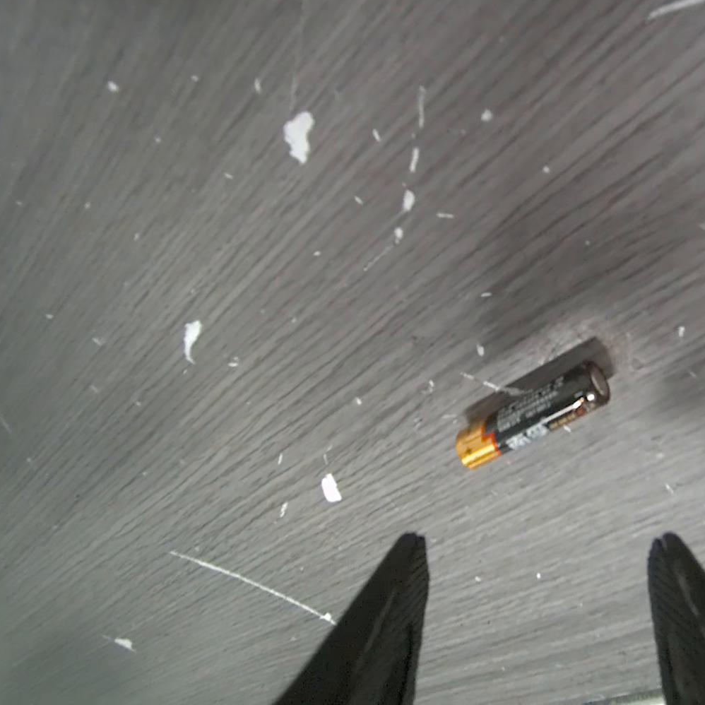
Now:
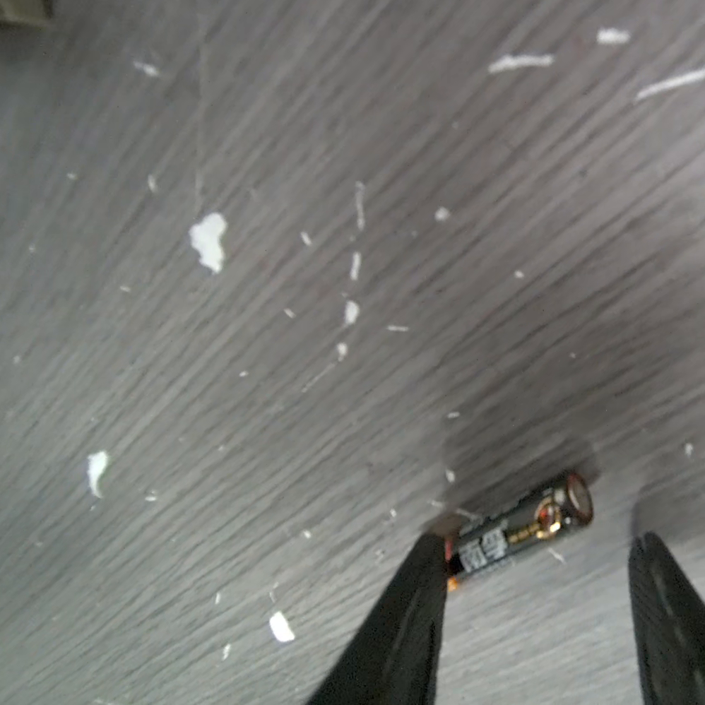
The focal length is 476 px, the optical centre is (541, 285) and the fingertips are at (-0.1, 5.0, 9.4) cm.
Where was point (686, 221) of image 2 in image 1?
[685, 125]
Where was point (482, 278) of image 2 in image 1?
[516, 172]
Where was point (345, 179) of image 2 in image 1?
[410, 84]
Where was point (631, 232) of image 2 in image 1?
[639, 134]
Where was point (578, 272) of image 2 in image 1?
[595, 168]
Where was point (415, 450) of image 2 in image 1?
[453, 326]
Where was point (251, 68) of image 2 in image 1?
out of view
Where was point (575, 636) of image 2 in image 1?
[578, 504]
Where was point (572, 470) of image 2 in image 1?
[590, 359]
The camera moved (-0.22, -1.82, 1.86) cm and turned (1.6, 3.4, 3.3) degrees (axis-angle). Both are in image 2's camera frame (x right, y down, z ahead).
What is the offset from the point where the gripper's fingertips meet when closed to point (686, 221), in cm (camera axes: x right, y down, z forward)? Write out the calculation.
Same point in image 1: (685, 125)
Lens distortion: small, but non-square pixels can throw off triangulation
Depth ≈ 7.5 cm
Right of the camera = (x − centre x) × depth ÷ focal length = (686 − 541) × 7.5 ÷ 476 = 2.3 cm
Down from the camera = (y − centre y) × depth ÷ focal length = (221 − 285) × 7.5 ÷ 476 = -1.0 cm
From the fingertips = (right, down, depth) − fingertips = (2.3, -1.0, 7.5) − (-0.1, 5.0, 9.4) = (2.4, -6.0, -1.9) cm
Between the fingers? no
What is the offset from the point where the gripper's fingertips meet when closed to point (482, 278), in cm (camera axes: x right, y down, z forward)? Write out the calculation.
Same point in image 1: (516, 172)
Lens distortion: small, but non-square pixels can throw off triangulation
Depth ≈ 8.3 cm
Right of the camera = (x − centre x) × depth ÷ focal length = (482 − 541) × 8.3 ÷ 476 = -1.0 cm
Down from the camera = (y − centre y) × depth ÷ focal length = (278 − 285) × 8.3 ÷ 476 = -0.1 cm
From the fingertips = (right, down, depth) − fingertips = (-1.0, -0.1, 8.3) − (-0.1, 5.0, 9.4) = (-0.9, -5.1, -1.1) cm
Between the fingers? no
